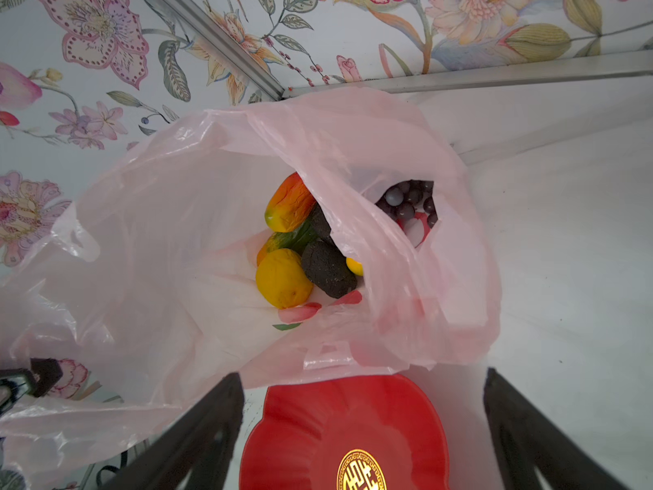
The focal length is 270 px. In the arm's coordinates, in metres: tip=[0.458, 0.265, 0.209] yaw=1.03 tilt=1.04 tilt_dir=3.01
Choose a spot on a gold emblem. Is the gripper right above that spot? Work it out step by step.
Gold emblem: at (361, 475)
Where the gripper would land: (486, 384)
Gap right in the picture ≈ -0.134 m
Gap up in the picture ≈ -0.078 m
Picture right, in the arm's axes = (cos(yaw), sin(yaw)) = (cos(1.03), sin(1.03)) = (0.515, 0.857)
Picture up, in the arm's axes = (-sin(yaw), cos(yaw)) = (-0.857, 0.515)
Move = gap right · picture right + gap up · picture up = -0.134 · (0.515, 0.857) + (-0.078) · (-0.857, 0.515) = (-0.002, -0.155) m
Target = tip + move = (0.458, 0.265) + (-0.002, -0.155) = (0.456, 0.110) m
Distance to move = √((-0.002)² + (-0.155)²) = 0.155 m
Lined up (within 0.02 m)? 0.155 ≥ 0.02, so no
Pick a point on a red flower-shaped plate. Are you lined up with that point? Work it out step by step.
Red flower-shaped plate: at (350, 433)
Where the gripper would land: (486, 384)
Gap right in the picture ≈ -0.147 m
Gap up in the picture ≈ -0.046 m
Picture right, in the arm's axes = (cos(yaw), sin(yaw)) = (cos(1.03), sin(1.03)) = (0.515, 0.857)
Picture up, in the arm's axes = (-sin(yaw), cos(yaw)) = (-0.857, 0.515)
Move = gap right · picture right + gap up · picture up = -0.147 · (0.515, 0.857) + (-0.046) · (-0.857, 0.515) = (-0.036, -0.150) m
Target = tip + move = (0.458, 0.265) + (-0.036, -0.150) = (0.422, 0.115) m
Distance to move = √((-0.036)² + (-0.150)²) = 0.154 m
Lined up (within 0.02 m)? 0.154 ≥ 0.02, so no
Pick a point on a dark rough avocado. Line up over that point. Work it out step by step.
Dark rough avocado: at (323, 262)
Where the gripper would land: (486, 384)
Gap right in the picture ≈ -0.156 m
Gap up in the picture ≈ 0.121 m
Picture right, in the arm's axes = (cos(yaw), sin(yaw)) = (cos(1.03), sin(1.03)) = (0.515, 0.857)
Picture up, in the arm's axes = (-sin(yaw), cos(yaw)) = (-0.857, 0.515)
Move = gap right · picture right + gap up · picture up = -0.156 · (0.515, 0.857) + 0.121 · (-0.857, 0.515) = (-0.184, -0.071) m
Target = tip + move = (0.458, 0.265) + (-0.184, -0.071) = (0.274, 0.194) m
Distance to move = √((-0.184)² + (-0.071)²) = 0.197 m
Lined up before the move (within 0.02 m)? 0.197 ≥ 0.02, so no
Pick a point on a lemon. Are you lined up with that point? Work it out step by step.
Lemon: at (285, 286)
Where the gripper would land: (486, 384)
Gap right in the picture ≈ -0.219 m
Gap up in the picture ≈ 0.102 m
Picture right, in the arm's axes = (cos(yaw), sin(yaw)) = (cos(1.03), sin(1.03)) = (0.515, 0.857)
Picture up, in the arm's axes = (-sin(yaw), cos(yaw)) = (-0.857, 0.515)
Move = gap right · picture right + gap up · picture up = -0.219 · (0.515, 0.857) + 0.102 · (-0.857, 0.515) = (-0.200, -0.135) m
Target = tip + move = (0.458, 0.265) + (-0.200, -0.135) = (0.258, 0.130) m
Distance to move = √((-0.200)² + (-0.135)²) = 0.241 m
Lined up (within 0.02 m)? 0.241 ≥ 0.02, so no
